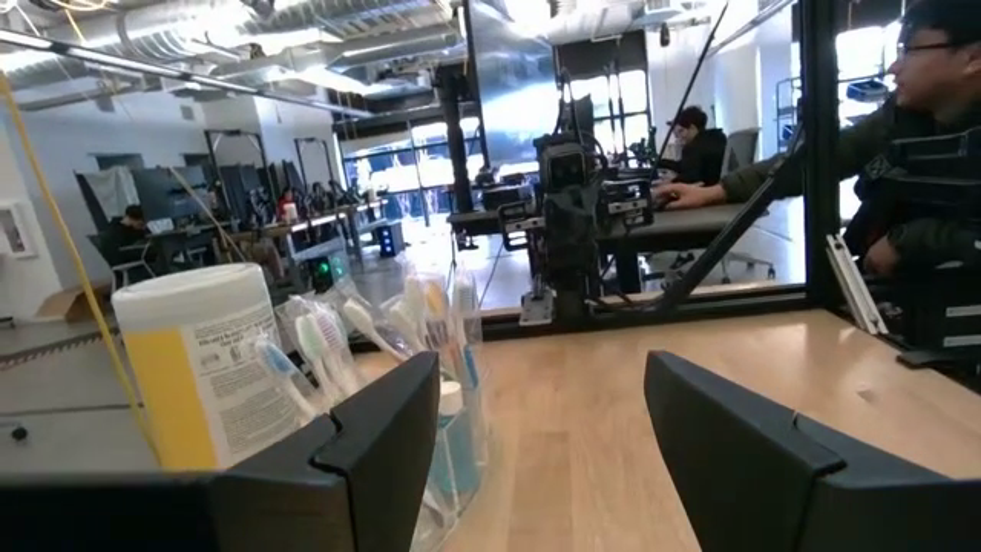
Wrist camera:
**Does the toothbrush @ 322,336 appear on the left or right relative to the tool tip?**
left

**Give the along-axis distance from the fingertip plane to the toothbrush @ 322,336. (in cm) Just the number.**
21.0

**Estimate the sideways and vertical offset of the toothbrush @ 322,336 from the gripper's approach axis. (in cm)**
12.9 left, then 9.7 down

